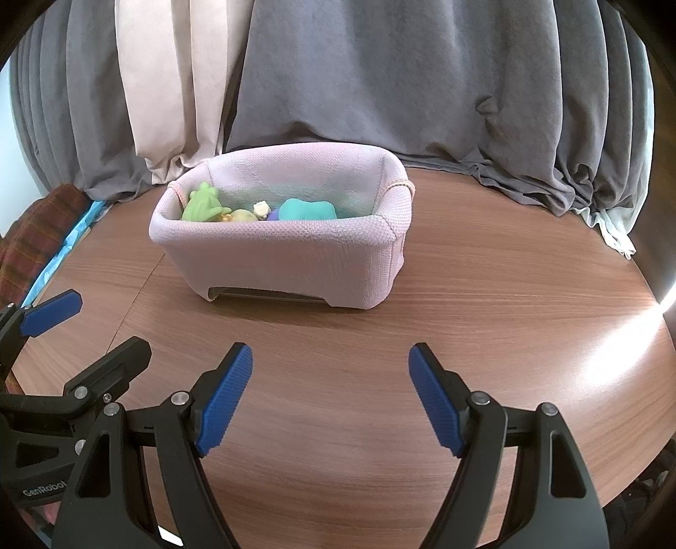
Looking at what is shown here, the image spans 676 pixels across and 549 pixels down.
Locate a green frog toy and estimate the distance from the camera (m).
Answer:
(205, 205), 0.213 m

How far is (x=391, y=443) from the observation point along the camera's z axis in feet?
0.527

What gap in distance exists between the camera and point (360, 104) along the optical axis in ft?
1.356

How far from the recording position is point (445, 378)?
0.254ft

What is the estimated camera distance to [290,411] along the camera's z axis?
0.600 feet

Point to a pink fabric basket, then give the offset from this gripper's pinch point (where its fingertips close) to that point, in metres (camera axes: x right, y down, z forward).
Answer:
(295,257), offset (-0.027, -0.049, 0.056)

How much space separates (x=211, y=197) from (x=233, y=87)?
321 mm

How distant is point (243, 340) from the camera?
229mm

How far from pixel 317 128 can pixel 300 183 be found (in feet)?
0.787

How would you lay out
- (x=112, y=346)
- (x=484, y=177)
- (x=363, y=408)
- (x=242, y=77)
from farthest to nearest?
(x=484, y=177) → (x=242, y=77) → (x=112, y=346) → (x=363, y=408)

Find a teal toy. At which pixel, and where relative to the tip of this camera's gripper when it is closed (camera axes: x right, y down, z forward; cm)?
(306, 209), offset (-2.6, -10.1, 12.3)

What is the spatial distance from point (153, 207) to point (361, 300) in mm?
480

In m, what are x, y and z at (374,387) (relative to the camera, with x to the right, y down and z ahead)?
(0.035, 0.092, 0.194)

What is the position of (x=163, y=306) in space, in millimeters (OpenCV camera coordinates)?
(-199, 38, 261)

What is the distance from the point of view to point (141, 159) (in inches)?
19.47

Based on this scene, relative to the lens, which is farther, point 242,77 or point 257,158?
point 242,77

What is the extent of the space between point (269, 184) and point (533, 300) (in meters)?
0.340

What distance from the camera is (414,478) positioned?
0.138m

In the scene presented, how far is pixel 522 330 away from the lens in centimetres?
21.4

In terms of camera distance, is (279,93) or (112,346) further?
(279,93)
